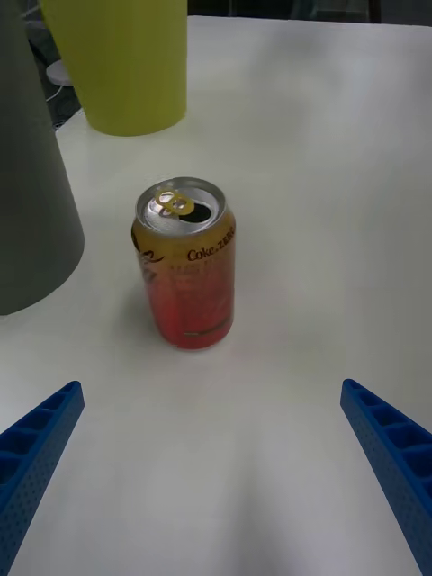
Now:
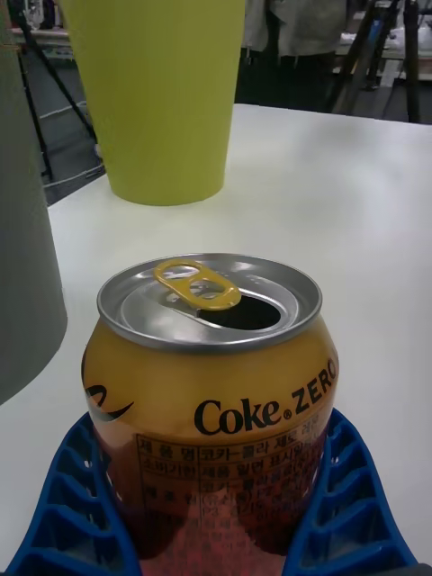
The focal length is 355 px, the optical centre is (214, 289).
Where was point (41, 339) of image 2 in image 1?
[72, 245]
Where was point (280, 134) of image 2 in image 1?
[235, 50]
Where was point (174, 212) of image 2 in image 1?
[147, 141]
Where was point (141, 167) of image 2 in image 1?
[114, 103]
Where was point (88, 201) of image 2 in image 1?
[71, 138]
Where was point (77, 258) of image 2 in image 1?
[77, 188]
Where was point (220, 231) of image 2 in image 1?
[187, 153]
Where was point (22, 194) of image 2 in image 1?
[47, 142]
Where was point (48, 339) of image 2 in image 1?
[75, 246]
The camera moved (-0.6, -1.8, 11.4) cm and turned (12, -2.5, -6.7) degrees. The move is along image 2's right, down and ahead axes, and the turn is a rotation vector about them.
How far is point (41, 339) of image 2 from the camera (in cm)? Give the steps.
Same point in image 1: (72, 245)
Lens distortion: small
Corrected for the turn = (72, 245) rotated by (-12, 2.5, 6.7) degrees = (92, 305)
Parallax in x = 92 - 41 = 51 px
Pixels from centre = 92 - 214 = -122 px
Depth = (focal length · move right - pixels from centre · move ahead) / parallax = (355 · (-0.6) - (-122) · 11.4) / 51 = (-213 - (-1390.8)) / 51 = 1177.8 / 51 = 23.1 cm
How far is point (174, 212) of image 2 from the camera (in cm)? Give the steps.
Same point in image 1: (147, 141)
Lens distortion: small
Corrected for the turn = (147, 141) rotated by (-12, 2.5, 6.7) degrees = (179, 218)
Parallax in y = 218 - 212 = 6 px, too small to triangulate
Depth ≈ 43.3 cm
